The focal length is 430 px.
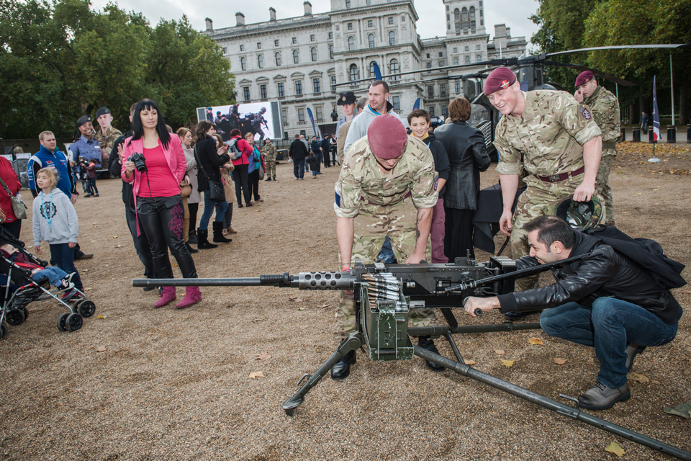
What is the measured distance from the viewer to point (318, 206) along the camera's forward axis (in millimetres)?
12383

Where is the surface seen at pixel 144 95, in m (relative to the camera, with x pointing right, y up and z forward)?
(-18.14, 12.17, 38.78)

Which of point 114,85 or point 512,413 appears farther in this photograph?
point 114,85

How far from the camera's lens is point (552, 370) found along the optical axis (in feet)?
11.2

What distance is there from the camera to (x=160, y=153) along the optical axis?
16.0 ft

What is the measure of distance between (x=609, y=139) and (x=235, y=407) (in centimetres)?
672

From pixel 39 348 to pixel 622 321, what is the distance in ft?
16.9

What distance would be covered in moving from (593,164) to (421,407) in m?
2.49

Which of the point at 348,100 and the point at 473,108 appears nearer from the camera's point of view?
the point at 348,100

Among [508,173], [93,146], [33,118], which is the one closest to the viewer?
[508,173]

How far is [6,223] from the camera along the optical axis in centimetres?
594

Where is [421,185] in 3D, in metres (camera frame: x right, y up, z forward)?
(0.60, 0.36, 3.40)

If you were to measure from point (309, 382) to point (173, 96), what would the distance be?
163 feet

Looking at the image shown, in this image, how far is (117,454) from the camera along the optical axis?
2758mm

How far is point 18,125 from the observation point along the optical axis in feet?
118

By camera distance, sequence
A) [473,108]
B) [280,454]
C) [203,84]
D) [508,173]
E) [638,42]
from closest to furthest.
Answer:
[280,454] < [508,173] < [473,108] < [638,42] < [203,84]

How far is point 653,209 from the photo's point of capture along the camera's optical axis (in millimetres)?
8344

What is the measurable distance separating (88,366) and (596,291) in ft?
13.9

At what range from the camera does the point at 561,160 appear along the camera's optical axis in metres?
3.96

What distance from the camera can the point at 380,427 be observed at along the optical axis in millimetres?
2857

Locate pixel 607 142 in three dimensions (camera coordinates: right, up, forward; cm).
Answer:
(414, 139, 680)

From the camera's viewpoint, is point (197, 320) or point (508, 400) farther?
point (197, 320)

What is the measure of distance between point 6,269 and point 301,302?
328cm
